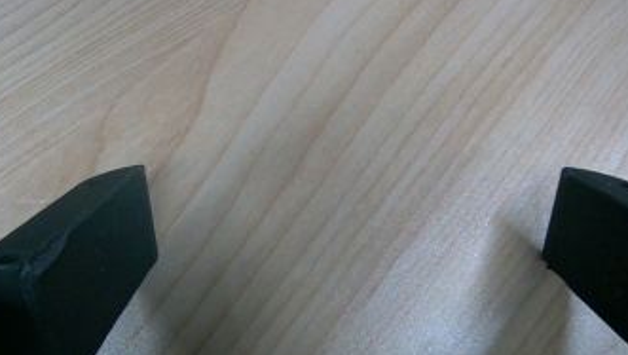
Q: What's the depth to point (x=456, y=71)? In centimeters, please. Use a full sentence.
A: Seen from the camera, point (x=456, y=71) lies at a depth of 15.2 centimeters.
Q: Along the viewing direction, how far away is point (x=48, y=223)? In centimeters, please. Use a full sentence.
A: From the lens, point (x=48, y=223) is about 6.9 centimeters away.
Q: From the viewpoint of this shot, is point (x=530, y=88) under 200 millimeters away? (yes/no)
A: Yes.
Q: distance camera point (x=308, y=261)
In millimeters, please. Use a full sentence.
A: The range from the camera to point (x=308, y=261) is 131 millimeters.
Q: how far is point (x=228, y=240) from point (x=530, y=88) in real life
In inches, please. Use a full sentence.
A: The real-world distance between point (x=530, y=88) and point (x=228, y=240) is approximately 4.7 inches.
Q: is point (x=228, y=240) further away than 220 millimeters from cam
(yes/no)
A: No.
